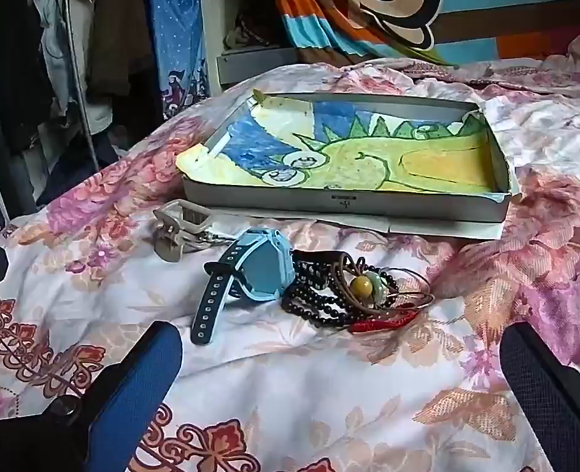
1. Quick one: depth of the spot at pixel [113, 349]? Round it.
Roughly 20 centimeters
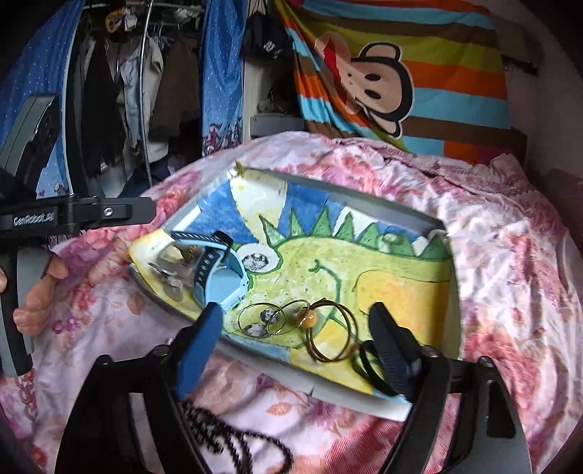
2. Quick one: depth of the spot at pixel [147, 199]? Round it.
Roughly 14 centimeters
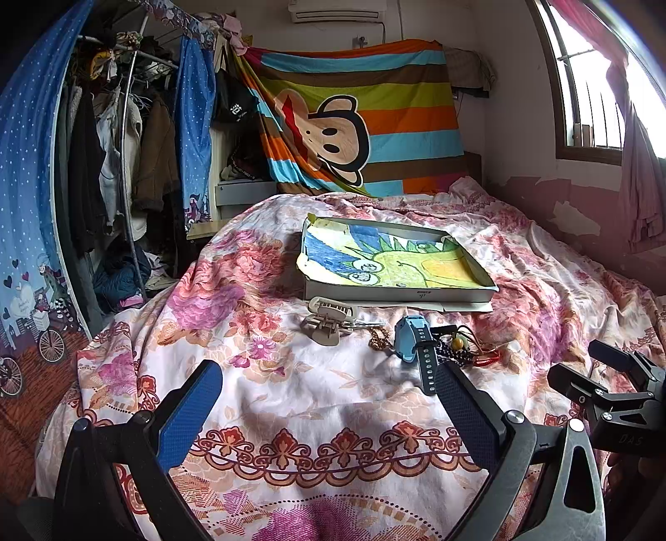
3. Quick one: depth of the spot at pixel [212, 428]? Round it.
Roughly 18 centimeters
